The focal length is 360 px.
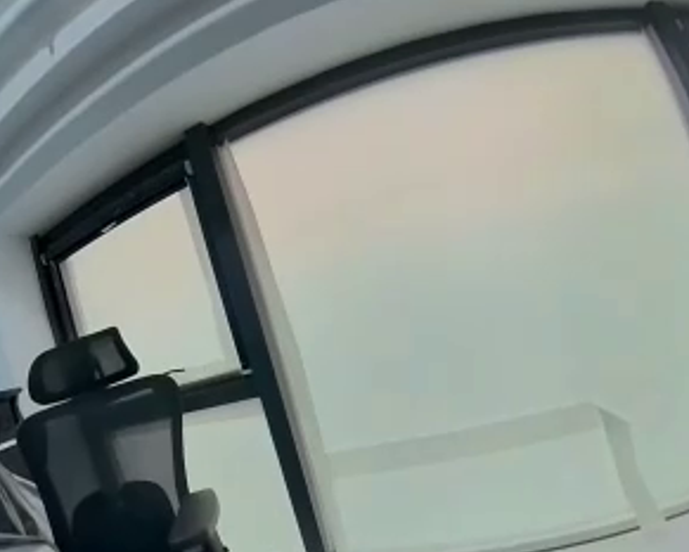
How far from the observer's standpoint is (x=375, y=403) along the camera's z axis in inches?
44.89

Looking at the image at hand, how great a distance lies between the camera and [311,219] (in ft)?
4.016

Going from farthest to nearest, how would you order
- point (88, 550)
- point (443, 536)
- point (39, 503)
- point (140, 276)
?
point (140, 276), point (443, 536), point (39, 503), point (88, 550)

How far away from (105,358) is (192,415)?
456mm

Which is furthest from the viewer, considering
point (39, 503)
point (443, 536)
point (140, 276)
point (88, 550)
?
point (140, 276)

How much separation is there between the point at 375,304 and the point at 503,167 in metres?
0.593

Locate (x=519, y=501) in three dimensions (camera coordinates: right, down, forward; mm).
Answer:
(640, 713, 1040)

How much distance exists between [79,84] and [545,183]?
154.0cm

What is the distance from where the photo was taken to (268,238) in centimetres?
123.8

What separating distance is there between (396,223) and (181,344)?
87.9 cm

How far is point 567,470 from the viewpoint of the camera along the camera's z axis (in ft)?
3.384

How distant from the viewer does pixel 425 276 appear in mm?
1156

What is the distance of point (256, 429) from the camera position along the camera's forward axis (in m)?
1.153

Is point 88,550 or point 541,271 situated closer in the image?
point 88,550

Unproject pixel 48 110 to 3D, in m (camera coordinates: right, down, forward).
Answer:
(-1.005, -0.684, 1.031)

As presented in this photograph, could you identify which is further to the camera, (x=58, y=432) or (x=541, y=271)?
(x=541, y=271)

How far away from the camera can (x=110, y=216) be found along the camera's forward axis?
1.276m

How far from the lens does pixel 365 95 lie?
123.7 centimetres

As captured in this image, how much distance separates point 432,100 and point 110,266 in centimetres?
135.1

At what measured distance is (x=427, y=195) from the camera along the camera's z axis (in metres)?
1.178

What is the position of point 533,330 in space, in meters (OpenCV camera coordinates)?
(0.595, 0.144, 1.097)

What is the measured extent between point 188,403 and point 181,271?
50.4 centimetres

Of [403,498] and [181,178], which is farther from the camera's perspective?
[181,178]
